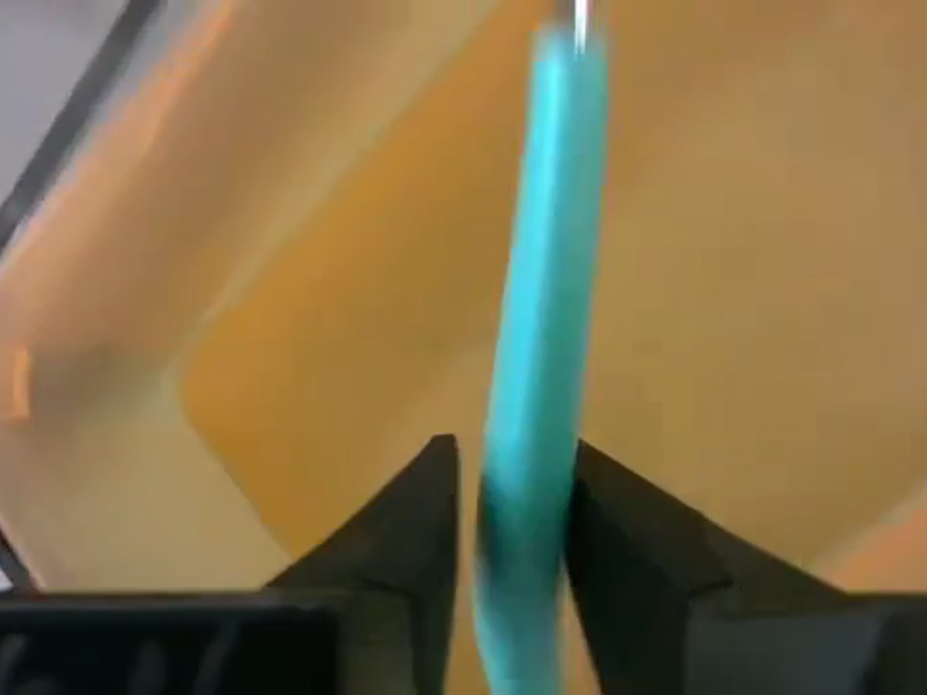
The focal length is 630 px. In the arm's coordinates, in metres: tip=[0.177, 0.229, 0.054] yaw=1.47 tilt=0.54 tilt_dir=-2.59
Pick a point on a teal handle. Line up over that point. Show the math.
Teal handle: pixel (522, 464)
Where the gripper would land: (509, 462)
Gap right in the image ≈ 0.008 m
Gap up in the image ≈ 0.003 m
Image right, in the arm's axes = (cos(yaw), sin(yaw)) = (cos(1.47), sin(1.47)) = (0.101, 0.995)
Image up, in the arm's axes = (-sin(yaw), cos(yaw)) = (-0.995, 0.101)
Move = gap right · image right + gap up · image up = 0.008 · (0.101, 0.995) + 0.003 · (-0.995, 0.101) = (-0.002, 0.008) m
Goal = tip + move = (0.177, 0.229) + (-0.002, 0.008) = (0.175, 0.237) m
Distance to move = √((-0.002)² + 0.008²) = 0.008 m
Lined up to begin with (within 0.02 m)? 0.008 < 0.02, so yes
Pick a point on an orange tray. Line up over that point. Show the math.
Orange tray: pixel (794, 290)
Where the gripper would land: (509, 462)
Gap right in the image ≈ 0.056 m
Gap up in the image ≈ 0.037 m
Image right, in the arm's axes = (cos(yaw), sin(yaw)) = (cos(1.47), sin(1.47)) = (0.101, 0.995)
Image up, in the arm's axes = (-sin(yaw), cos(yaw)) = (-0.995, 0.101)
Move = gap right · image right + gap up · image up = 0.056 · (0.101, 0.995) + 0.037 · (-0.995, 0.101) = (-0.031, 0.059) m
Goal = tip + move = (0.177, 0.229) + (-0.031, 0.059) = (0.146, 0.288) m
Distance to move = √((-0.031)² + 0.059²) = 0.067 m
Lined up to begin with (within 0.02 m)? 0.067 ≥ 0.02, so no
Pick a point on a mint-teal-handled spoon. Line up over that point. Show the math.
Mint-teal-handled spoon: pixel (537, 329)
Where the gripper would land: (509, 462)
Gap right in the image ≈ 0.011 m
Gap up in the image ≈ 0.021 m
Image right, in the arm's axes = (cos(yaw), sin(yaw)) = (cos(1.47), sin(1.47)) = (0.101, 0.995)
Image up, in the arm's axes = (-sin(yaw), cos(yaw)) = (-0.995, 0.101)
Move = gap right · image right + gap up · image up = 0.011 · (0.101, 0.995) + 0.021 · (-0.995, 0.101) = (-0.020, 0.013) m
Goal = tip + move = (0.177, 0.229) + (-0.020, 0.013) = (0.157, 0.242) m
Distance to move = √((-0.020)² + 0.013²) = 0.024 m
Lined up to begin with (within 0.02 m)? 0.024 ≥ 0.02, so no
